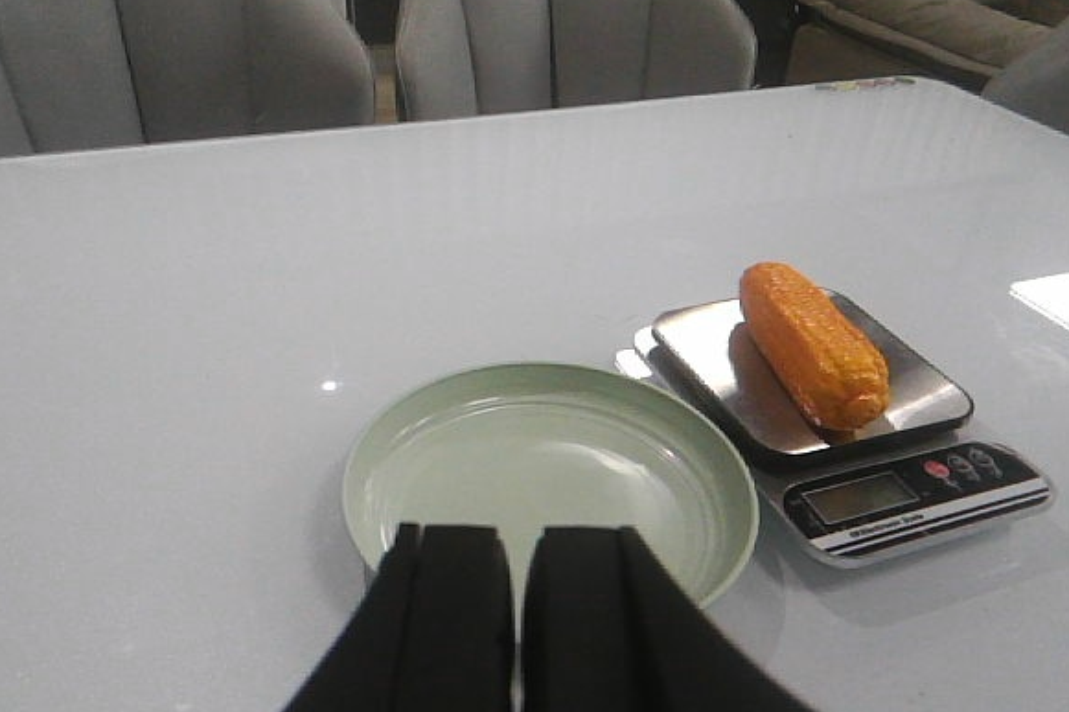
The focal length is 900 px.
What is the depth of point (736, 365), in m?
0.505
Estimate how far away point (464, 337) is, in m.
0.590
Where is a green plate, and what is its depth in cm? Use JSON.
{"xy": [527, 446], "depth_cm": 48.7}
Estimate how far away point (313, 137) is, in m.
0.874
